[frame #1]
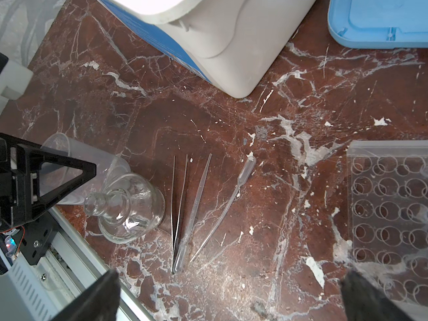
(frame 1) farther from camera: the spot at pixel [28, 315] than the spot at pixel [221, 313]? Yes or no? yes
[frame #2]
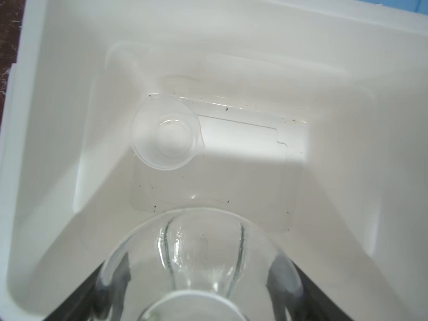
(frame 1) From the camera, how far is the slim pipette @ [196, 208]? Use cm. Somewhere near 29cm.
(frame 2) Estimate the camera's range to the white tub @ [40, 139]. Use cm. Approximately 12cm.
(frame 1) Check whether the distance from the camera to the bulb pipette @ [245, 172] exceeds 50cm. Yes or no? no
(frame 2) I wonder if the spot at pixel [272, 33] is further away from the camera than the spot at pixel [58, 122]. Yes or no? yes
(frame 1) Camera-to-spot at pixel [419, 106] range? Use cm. I'd estimate 21cm.
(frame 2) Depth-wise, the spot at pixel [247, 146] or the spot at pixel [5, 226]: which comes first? The spot at pixel [5, 226].
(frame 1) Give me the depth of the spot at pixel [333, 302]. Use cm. Roughly 21cm from the viewpoint.
